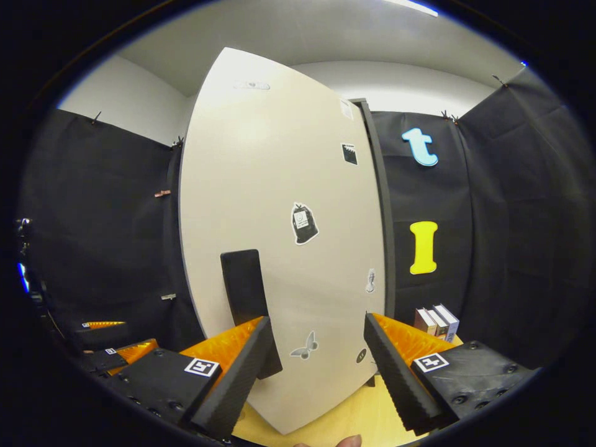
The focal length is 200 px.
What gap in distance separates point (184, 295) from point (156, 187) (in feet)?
2.418

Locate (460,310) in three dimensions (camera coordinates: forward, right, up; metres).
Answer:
(0.708, 0.869, -0.531)

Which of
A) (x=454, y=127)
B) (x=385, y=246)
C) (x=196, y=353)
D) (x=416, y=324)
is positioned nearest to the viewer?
(x=196, y=353)

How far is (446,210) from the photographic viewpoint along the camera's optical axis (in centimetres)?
76.8

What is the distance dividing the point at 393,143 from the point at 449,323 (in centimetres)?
90.7

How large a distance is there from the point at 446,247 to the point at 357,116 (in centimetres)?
81.9

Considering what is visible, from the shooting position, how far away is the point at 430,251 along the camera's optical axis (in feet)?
2.586

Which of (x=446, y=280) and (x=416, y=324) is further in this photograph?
(x=446, y=280)

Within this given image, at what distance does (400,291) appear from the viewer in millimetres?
823

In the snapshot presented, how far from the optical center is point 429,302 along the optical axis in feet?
2.537

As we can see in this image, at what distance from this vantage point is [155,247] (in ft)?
3.014

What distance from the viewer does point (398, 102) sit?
34.03 inches

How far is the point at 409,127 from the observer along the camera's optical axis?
2.668ft

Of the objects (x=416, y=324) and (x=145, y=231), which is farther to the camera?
(x=145, y=231)

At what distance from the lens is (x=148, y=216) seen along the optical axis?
0.928 m

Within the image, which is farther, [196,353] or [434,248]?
[434,248]

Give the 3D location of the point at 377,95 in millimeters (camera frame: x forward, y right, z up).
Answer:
(907, 461, 890)

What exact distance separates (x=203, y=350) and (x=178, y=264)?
107.6 centimetres

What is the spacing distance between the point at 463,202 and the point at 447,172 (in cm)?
19.2

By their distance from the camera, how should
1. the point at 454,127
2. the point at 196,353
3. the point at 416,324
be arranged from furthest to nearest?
the point at 454,127 → the point at 416,324 → the point at 196,353

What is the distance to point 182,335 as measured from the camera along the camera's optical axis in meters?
0.897

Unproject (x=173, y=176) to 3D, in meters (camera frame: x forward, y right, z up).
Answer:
(1.006, -0.757, 0.327)

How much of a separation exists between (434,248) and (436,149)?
1.885 feet
